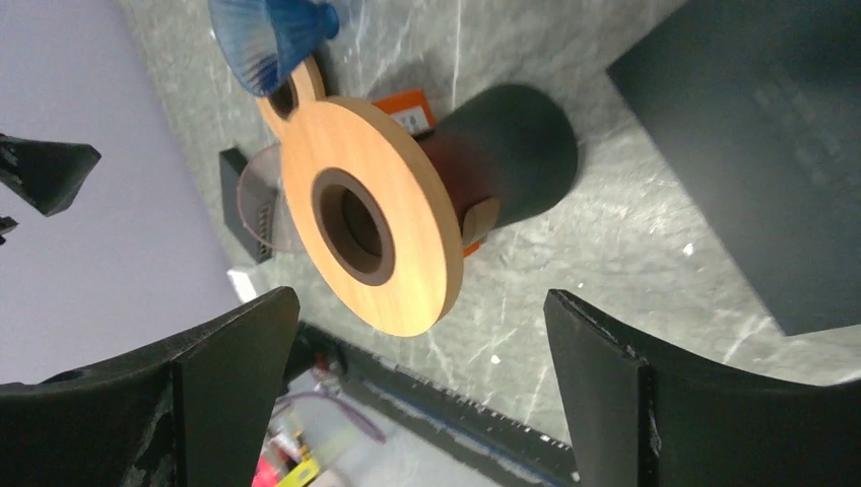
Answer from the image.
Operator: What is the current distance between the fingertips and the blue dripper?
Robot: 10.7 inches
